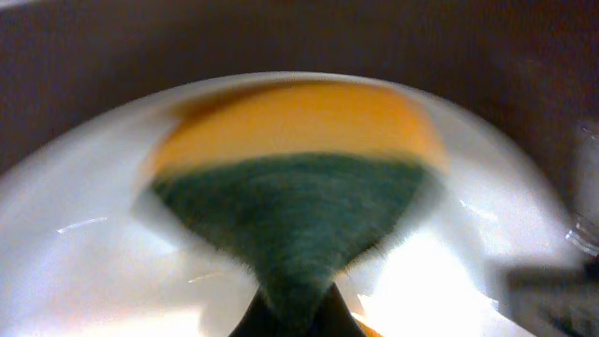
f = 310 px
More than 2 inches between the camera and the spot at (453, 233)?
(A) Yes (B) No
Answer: A
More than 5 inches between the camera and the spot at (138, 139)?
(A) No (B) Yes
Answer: A
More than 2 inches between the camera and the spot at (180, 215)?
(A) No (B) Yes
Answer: B
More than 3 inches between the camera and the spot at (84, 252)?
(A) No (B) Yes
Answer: B
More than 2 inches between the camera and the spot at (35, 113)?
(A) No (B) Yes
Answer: B
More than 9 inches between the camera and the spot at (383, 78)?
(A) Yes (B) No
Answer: B
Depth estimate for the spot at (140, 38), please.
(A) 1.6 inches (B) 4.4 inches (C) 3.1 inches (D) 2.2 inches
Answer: C
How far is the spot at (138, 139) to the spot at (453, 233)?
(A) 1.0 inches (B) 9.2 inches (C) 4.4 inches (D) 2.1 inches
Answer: C
